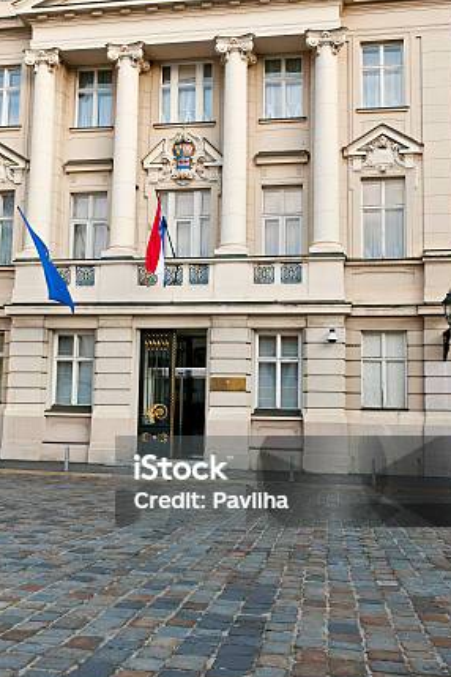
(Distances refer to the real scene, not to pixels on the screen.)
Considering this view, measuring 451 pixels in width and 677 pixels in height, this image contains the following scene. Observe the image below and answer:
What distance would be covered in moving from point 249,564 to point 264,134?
17777mm

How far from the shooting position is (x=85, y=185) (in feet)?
79.8

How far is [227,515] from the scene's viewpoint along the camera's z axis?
1266 cm

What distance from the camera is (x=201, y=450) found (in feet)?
74.2

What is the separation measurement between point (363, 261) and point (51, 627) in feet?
59.5

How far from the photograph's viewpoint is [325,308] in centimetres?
2162

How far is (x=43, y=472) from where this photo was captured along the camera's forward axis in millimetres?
19692

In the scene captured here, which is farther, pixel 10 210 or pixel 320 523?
pixel 10 210

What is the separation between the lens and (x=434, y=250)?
72.3 feet

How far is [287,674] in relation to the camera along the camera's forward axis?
15.4 ft

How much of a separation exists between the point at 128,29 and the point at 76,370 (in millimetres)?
10435

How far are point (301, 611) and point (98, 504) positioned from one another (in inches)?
315

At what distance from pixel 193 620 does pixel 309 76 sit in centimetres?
2070

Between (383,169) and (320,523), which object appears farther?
(383,169)

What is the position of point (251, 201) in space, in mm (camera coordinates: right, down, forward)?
(760, -4028, 23348)

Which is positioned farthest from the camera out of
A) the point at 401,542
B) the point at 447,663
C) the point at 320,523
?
the point at 320,523

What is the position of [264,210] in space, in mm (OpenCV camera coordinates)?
(1135, -3768, 23481)

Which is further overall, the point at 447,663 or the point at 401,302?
the point at 401,302

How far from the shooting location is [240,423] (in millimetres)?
21850

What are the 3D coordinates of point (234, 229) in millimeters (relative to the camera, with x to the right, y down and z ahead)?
(243, -3084, 22533)

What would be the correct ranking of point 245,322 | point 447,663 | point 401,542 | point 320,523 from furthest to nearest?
point 245,322, point 320,523, point 401,542, point 447,663

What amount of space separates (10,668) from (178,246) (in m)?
19.7

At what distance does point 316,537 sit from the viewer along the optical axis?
10.3m
